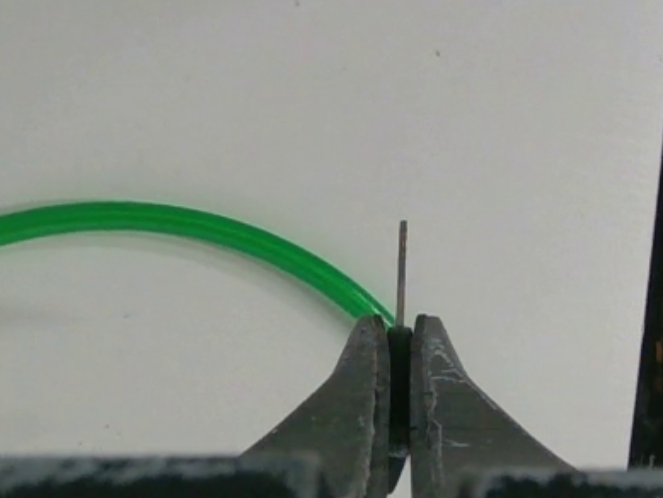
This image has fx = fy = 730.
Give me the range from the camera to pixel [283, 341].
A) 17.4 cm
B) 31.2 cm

B) 31.2 cm

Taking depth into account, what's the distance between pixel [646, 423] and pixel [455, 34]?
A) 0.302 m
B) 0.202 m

B) 0.202 m

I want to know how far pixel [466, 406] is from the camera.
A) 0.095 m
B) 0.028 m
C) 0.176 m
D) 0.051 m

A) 0.095 m

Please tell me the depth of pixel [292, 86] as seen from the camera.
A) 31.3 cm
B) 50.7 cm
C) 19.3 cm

A) 31.3 cm

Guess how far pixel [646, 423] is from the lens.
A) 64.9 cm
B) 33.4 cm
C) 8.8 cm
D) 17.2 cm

B) 33.4 cm

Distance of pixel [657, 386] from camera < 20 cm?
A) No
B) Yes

A) No

